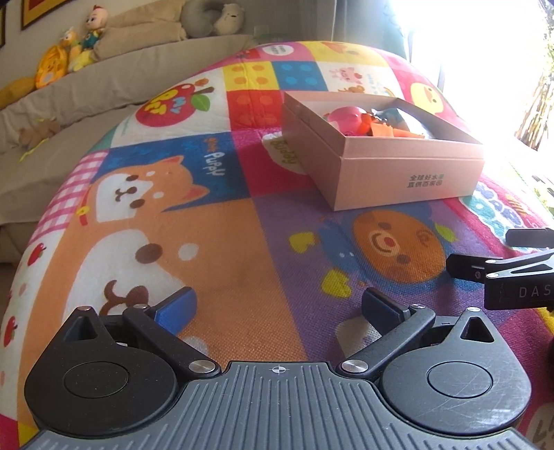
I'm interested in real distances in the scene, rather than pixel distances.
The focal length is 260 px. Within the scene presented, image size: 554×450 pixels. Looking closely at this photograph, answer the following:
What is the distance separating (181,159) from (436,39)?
3129 mm

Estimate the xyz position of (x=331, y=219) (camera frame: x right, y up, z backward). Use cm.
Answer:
(4.6, 0.7, -21.4)

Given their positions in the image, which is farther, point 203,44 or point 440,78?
point 440,78

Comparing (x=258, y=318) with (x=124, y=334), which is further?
(x=258, y=318)

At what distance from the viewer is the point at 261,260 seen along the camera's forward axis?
0.591 ft

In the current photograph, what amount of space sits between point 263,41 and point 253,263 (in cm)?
109.7

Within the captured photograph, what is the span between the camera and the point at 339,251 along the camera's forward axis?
0.612 ft

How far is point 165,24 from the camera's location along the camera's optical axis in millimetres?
842

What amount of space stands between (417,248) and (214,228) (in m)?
0.165

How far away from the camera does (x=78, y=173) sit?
11.07 inches

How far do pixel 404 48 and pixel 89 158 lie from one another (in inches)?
64.22

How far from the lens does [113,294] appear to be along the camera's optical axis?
148mm

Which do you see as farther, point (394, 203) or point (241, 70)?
point (241, 70)

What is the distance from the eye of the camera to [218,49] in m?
0.925

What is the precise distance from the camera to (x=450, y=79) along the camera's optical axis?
1966 millimetres

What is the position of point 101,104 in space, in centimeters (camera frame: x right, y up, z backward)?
(-84.5, 59.5, -92.1)

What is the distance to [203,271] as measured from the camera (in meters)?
0.172

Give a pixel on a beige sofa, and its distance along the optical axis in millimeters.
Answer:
(86, 80), 839 millimeters
